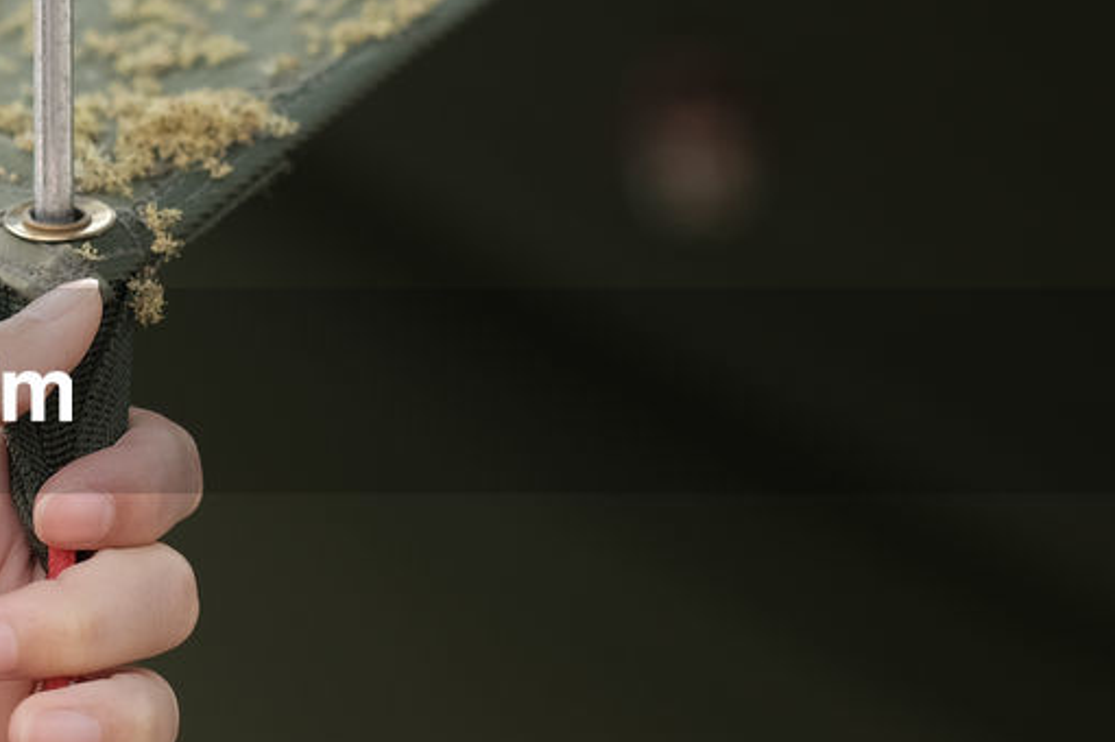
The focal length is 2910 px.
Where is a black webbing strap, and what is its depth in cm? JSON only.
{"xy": [88, 396], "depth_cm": 54.2}
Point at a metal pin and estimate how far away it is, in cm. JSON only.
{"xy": [53, 112], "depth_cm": 50.1}
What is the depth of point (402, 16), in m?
0.56
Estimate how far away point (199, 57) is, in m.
0.56
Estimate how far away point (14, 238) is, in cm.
51.5
